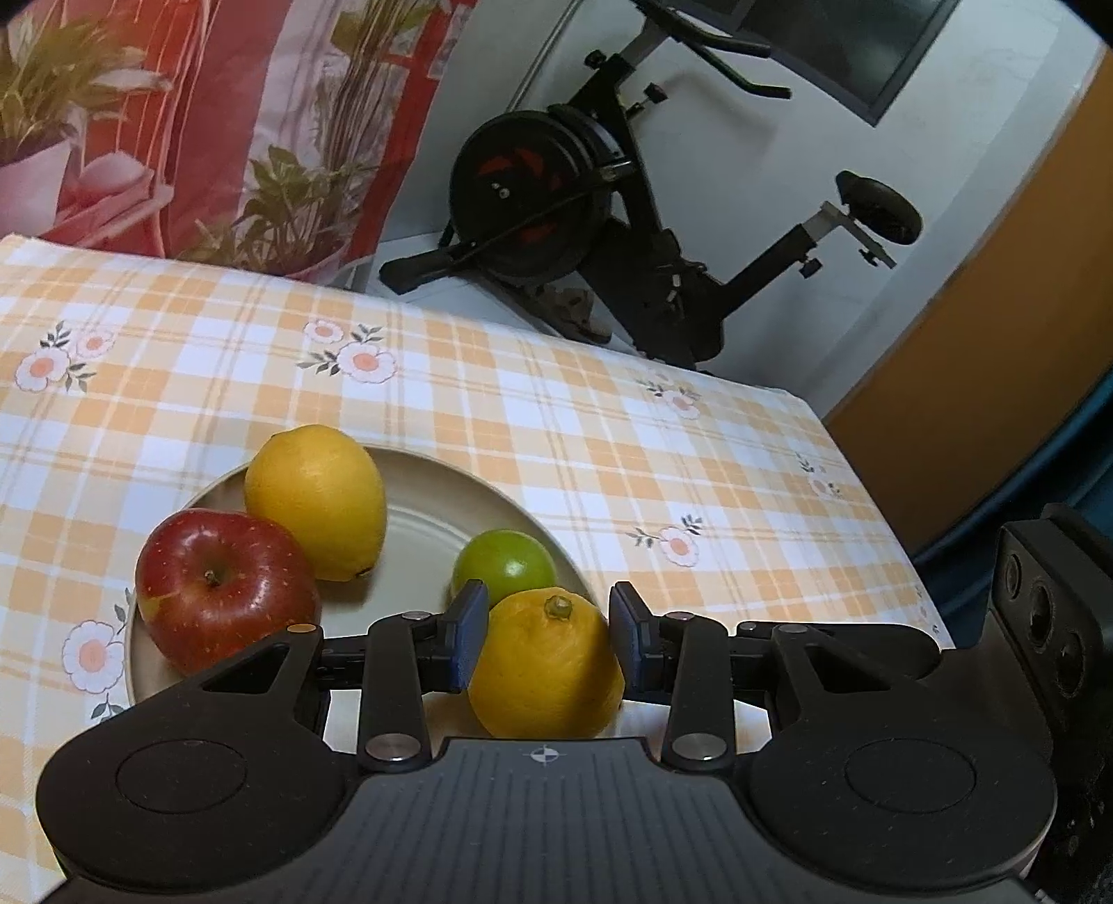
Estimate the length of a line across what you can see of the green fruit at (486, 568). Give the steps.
Real span ~ 4.2 cm
Edge pixels: (451, 580), (547, 549)
Span in the image = sqrt((547 - 451)**2 + (580 - 549)**2) = 101 px
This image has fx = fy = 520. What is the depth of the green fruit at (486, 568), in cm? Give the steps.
Depth = focal length * real span / span in the image = 520 * 4.2 / 101 = 21.6 cm
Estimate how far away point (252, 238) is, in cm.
58.8
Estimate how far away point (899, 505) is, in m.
0.769
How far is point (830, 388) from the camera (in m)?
1.275
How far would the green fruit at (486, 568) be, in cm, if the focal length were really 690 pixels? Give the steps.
Depth = focal length * real span / span in the image = 690 * 4.2 / 101 = 28.7 cm
